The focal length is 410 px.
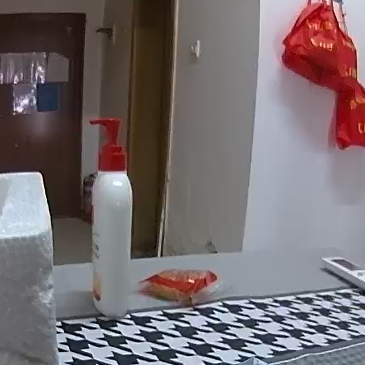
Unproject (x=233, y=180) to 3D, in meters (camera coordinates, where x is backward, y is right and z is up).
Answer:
(-1.623, 0.202, 0.011)

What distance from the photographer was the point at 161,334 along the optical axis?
36.7 centimetres

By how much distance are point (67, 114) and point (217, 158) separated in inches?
94.86

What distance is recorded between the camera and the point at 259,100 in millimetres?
1474

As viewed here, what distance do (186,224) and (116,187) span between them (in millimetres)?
1678

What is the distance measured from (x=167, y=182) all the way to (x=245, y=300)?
71.53 inches

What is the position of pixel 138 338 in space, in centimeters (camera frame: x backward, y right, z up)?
(-35.7, -4.1, -14.5)

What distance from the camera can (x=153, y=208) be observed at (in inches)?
116.33

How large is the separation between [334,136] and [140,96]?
1578 mm

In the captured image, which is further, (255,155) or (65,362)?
(255,155)

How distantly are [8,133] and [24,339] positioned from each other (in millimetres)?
3809

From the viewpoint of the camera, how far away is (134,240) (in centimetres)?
298.2

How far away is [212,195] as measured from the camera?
177.9cm

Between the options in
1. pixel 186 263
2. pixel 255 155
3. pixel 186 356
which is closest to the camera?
pixel 186 356

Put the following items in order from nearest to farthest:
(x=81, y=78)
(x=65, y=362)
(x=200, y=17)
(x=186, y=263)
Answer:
(x=65, y=362)
(x=186, y=263)
(x=200, y=17)
(x=81, y=78)

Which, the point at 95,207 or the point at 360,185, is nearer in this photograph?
the point at 95,207

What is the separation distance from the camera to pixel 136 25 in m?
2.763

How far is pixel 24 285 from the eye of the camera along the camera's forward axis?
11.8cm

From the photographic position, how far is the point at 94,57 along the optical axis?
377.0 centimetres

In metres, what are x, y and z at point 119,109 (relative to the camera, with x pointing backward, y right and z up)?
(-3.189, -0.480, 0.594)

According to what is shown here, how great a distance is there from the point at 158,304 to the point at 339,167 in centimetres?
143.6

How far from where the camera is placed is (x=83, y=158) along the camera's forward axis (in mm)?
3876

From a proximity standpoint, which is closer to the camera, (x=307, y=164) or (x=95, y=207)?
(x=95, y=207)
